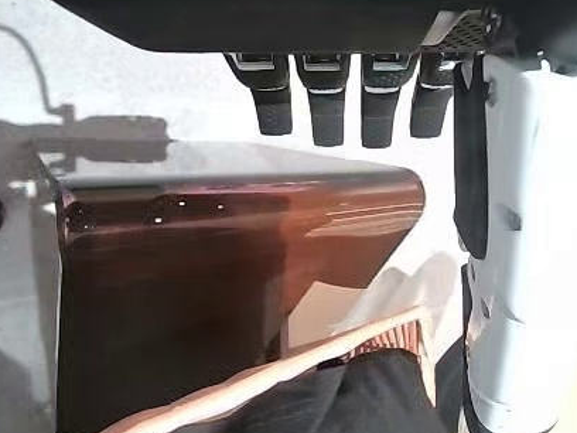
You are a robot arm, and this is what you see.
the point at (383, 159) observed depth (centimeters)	74.9
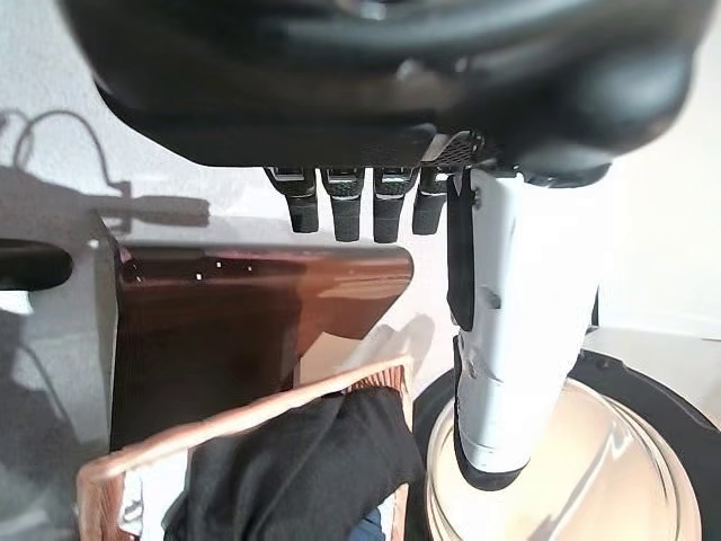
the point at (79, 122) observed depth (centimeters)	46.0
